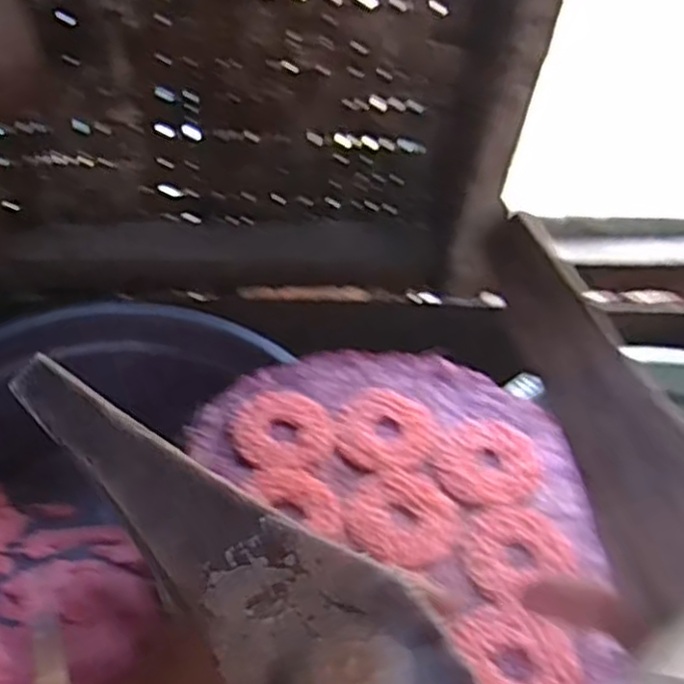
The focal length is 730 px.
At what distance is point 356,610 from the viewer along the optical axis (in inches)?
8.73

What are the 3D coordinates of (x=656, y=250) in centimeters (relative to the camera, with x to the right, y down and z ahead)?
(34.5, -8.9, 97.1)

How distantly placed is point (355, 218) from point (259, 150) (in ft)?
0.46

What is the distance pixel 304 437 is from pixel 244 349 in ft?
0.45

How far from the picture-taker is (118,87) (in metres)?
0.78

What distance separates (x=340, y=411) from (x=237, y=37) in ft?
1.30

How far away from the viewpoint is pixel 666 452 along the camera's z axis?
0.852 ft

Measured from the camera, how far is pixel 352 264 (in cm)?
94.9

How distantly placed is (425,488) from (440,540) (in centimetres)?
4.8

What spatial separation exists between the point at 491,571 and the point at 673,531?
298mm

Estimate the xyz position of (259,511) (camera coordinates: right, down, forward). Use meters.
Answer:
(-0.026, 0.052, 0.215)

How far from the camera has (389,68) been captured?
0.80 m

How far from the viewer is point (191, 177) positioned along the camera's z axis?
2.793 ft

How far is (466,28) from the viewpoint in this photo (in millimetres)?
772

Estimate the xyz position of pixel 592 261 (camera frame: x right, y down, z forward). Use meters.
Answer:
(0.290, -0.083, 1.013)

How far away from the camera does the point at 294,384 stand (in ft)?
2.10

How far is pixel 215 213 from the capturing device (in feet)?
2.89
